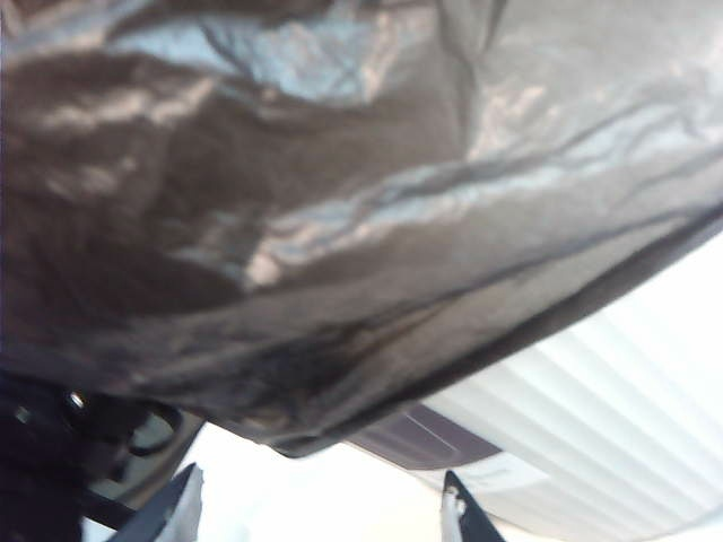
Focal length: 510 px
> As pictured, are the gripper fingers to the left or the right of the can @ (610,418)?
left
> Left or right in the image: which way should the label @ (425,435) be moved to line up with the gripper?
left
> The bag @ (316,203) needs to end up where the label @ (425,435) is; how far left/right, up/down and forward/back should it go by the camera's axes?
right 24 mm, then down 58 mm, then forward 84 mm
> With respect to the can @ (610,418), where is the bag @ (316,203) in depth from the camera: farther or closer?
closer
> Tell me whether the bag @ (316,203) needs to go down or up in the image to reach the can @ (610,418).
down
